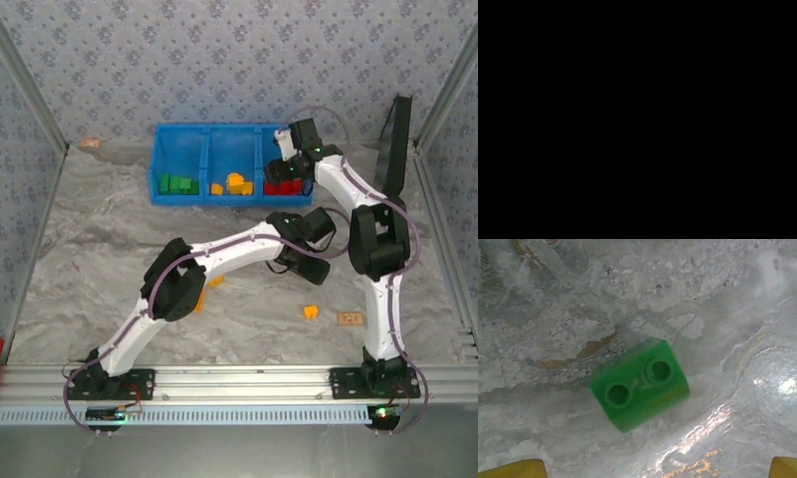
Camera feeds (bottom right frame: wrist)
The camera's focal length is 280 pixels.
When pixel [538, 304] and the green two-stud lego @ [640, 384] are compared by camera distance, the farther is pixel [538, 304].
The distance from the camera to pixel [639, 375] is 9.6 centimeters.
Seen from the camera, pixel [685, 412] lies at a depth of 13.2 centimeters.
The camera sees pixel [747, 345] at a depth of 13.1 centimeters.
